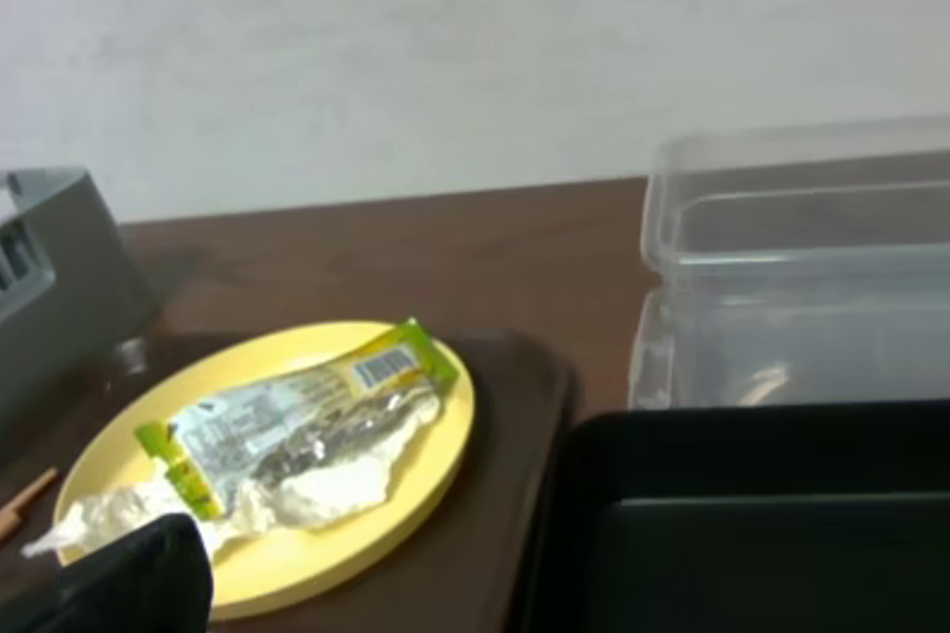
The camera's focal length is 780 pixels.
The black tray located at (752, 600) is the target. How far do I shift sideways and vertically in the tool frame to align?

Move the gripper 6.1 centimetres to the right and 14.1 centimetres down.

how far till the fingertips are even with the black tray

13.3 centimetres more.

